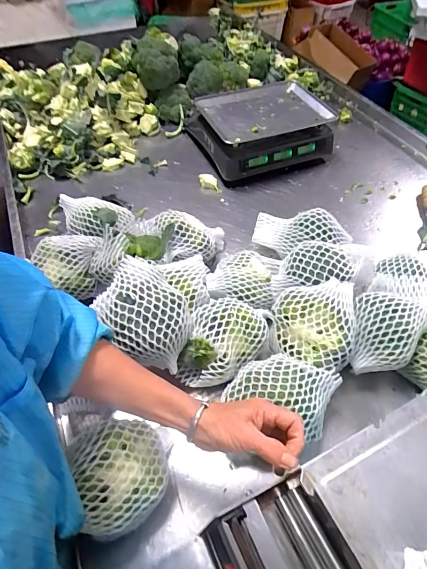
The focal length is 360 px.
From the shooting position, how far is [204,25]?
156.6cm

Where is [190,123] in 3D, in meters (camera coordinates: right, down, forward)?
(-0.065, -0.462, 1.020)

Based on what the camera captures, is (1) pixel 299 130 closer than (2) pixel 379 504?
No

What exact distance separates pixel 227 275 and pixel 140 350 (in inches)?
8.59

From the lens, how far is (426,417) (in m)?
0.40

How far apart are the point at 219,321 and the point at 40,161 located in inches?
28.25

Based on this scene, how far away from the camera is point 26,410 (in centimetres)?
28.4

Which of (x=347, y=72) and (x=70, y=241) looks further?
(x=347, y=72)

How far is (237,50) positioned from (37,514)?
1.31 meters

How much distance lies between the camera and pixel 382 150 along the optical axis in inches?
40.68

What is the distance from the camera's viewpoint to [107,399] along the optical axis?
39.8cm

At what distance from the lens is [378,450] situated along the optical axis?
14.87 inches

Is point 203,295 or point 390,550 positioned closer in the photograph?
point 390,550

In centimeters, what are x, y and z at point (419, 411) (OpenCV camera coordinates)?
(23.3, 14.4, 40.2)

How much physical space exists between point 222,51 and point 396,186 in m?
0.72

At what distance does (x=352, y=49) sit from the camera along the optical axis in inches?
77.43

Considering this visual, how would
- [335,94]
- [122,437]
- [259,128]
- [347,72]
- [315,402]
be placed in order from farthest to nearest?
[347,72] > [335,94] > [259,128] > [315,402] > [122,437]

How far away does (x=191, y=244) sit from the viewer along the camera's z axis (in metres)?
0.67

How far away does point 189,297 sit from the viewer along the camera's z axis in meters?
0.60

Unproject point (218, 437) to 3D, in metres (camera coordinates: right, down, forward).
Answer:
(0.005, 0.158, 0.368)

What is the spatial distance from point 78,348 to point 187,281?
26.3 centimetres

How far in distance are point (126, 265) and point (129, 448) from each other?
0.26 m

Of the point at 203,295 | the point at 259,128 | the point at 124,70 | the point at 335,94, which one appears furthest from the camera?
the point at 335,94
